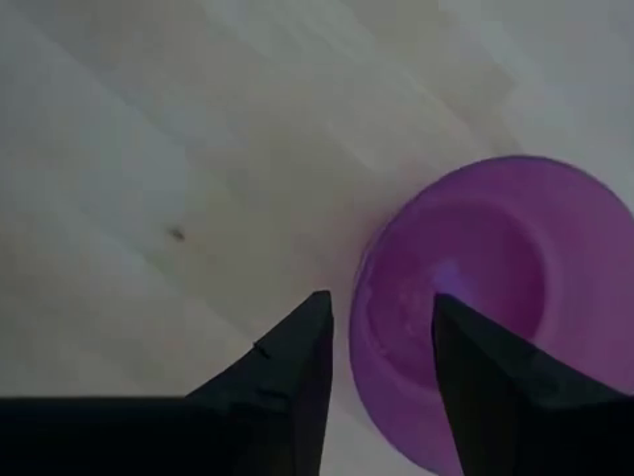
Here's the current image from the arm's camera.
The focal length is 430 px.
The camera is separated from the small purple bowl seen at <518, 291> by 193 millimetres.
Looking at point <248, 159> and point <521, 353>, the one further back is point <248, 159>.
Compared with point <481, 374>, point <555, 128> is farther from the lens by 121 millimetres.
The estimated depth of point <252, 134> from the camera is 176 millimetres.
